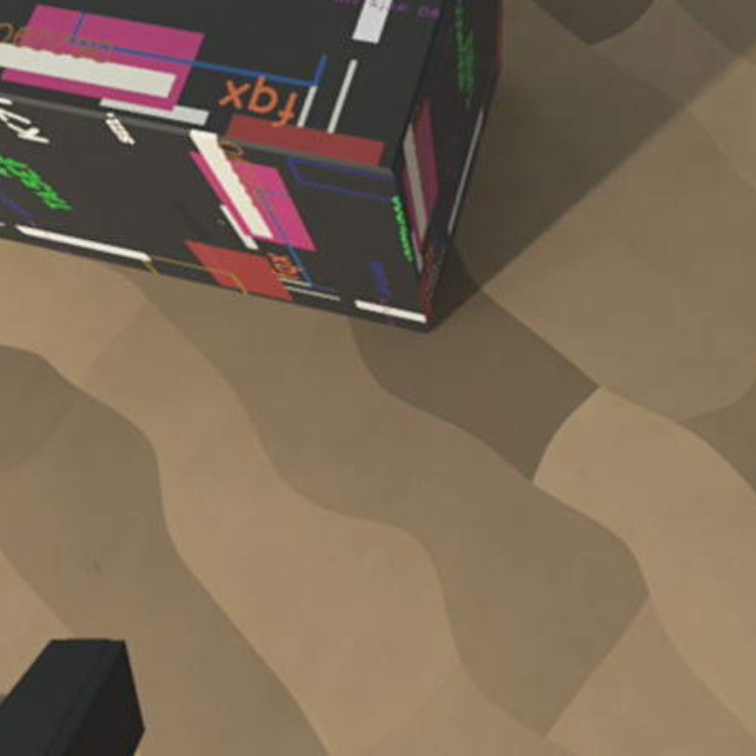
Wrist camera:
In the image from the wrist camera, what shift lines the gripper up on the box at (207,114) (cm)? left by 4.5 centimetres and up by 5.7 centimetres
Say how far the tool tip is from point (431,613). In cm, please. 11.0 centimetres
left shift needed to align gripper with point (690,127)? True or false? false
What's the horizontal offset of point (22,120) from the tool tip in this view (cm)? left by 8.6 centimetres
How far forward of the tool tip is the box at (207,114), along the tool axis (cm)? 7.9 centimetres
How far does the hand have to reach forward to get level with point (690,127) (cm)? 17.4 centimetres
Say whether I should move up or down, in my camera's view, to point at point (22,120). up
